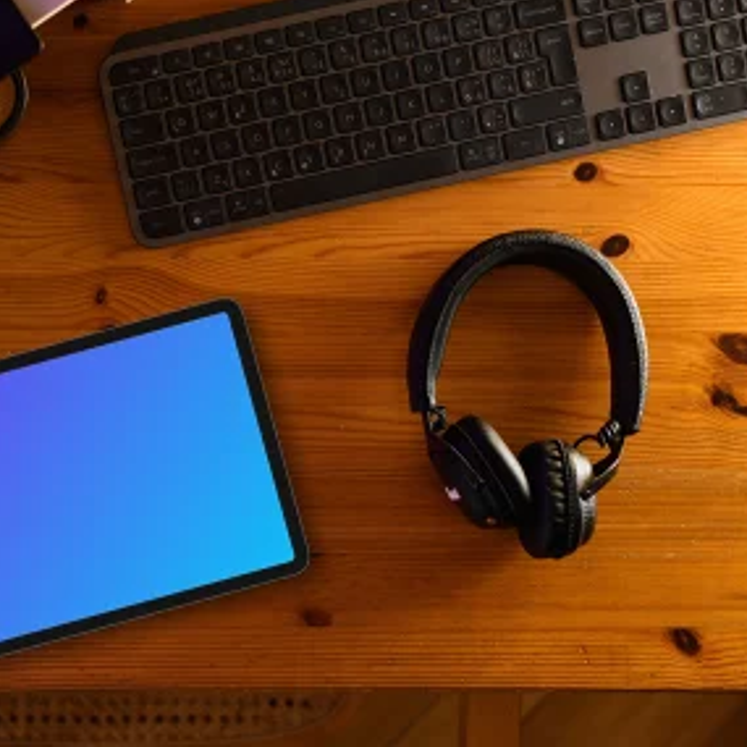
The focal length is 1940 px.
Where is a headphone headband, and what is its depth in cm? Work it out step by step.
Location: (572, 271)
Endpoints: (423, 305), (643, 326)
Span in the image = sqrt((643 - 423)**2 + (326 - 305)**2) = 221 px
Real span ~ 13.5 cm
Depth = focal length * real span / span in the image = 1940 * 13.5 / 221 = 118.5 cm
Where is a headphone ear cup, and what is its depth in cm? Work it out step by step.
Location: (556, 499)
Endpoints: (554, 441), (559, 556)
Span in the image = sqrt((559 - 554)**2 + (556 - 441)**2) = 115 px
Real span ~ 6.8 cm
Depth = focal length * real span / span in the image = 1940 * 6.8 / 115 = 114.7 cm
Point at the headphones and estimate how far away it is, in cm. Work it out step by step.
Location: (541, 465)
Endpoints: (528, 551), (536, 231)
Span in the image = sqrt((536 - 528)**2 + (551 - 231)**2) = 320 px
Real span ~ 19.2 cm
Depth = focal length * real span / span in the image = 1940 * 19.2 / 320 = 116.4 cm
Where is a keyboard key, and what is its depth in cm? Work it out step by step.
Location: (363, 179)
Endpoints: (271, 200), (454, 158)
Span in the image = sqrt((454 - 271)**2 + (200 - 158)**2) = 188 px
Real span ~ 11.8 cm
Depth = focal length * real span / span in the image = 1940 * 11.8 / 188 = 121.8 cm
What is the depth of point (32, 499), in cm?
122.0
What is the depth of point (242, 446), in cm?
121.9
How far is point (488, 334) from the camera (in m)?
1.23
